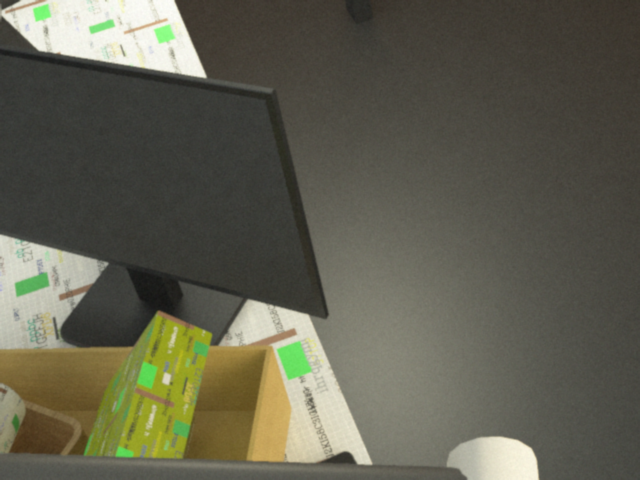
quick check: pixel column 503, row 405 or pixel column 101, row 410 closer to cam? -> pixel column 101, row 410
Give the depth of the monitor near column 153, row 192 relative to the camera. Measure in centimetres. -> 117.7cm
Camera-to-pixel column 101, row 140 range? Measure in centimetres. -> 114.9cm
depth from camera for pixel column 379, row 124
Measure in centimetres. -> 260.8cm
